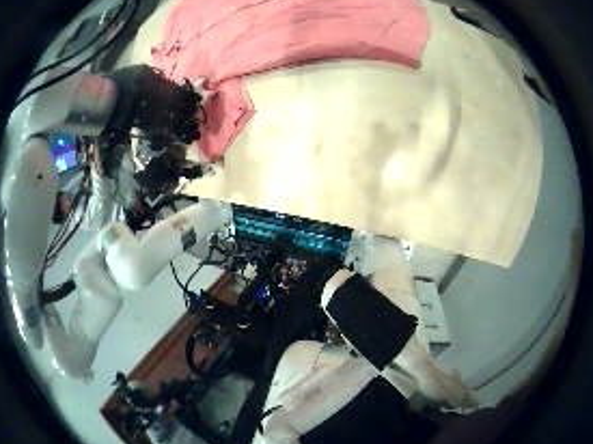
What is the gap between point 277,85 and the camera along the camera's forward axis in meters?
0.223

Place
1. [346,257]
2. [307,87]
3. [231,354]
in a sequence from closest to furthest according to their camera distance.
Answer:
[307,87]
[346,257]
[231,354]

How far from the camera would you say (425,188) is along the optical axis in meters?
0.221

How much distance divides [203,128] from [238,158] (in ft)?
0.373

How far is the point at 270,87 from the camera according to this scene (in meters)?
0.227

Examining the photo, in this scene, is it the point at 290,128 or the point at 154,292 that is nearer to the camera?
the point at 290,128

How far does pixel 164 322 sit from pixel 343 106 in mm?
2027

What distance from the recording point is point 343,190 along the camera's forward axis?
0.894ft

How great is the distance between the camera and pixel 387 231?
0.907 feet

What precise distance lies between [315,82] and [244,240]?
0.441 meters

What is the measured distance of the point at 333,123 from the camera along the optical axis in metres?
0.230

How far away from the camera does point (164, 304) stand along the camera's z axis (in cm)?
127.0

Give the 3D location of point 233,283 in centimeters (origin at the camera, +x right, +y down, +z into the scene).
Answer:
(-78.4, 77.9, 189.2)

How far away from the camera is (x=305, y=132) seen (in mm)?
249

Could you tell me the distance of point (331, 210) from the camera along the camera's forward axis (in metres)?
0.297

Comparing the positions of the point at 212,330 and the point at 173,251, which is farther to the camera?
the point at 173,251

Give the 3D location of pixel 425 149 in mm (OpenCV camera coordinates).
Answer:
(197, -109, 197)

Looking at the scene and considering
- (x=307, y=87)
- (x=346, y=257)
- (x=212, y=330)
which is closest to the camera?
(x=212, y=330)

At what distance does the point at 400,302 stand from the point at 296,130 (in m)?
0.291

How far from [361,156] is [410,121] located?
0.313ft

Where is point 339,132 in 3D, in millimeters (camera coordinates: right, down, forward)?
(68, -139, 233)

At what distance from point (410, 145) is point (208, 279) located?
2115 millimetres
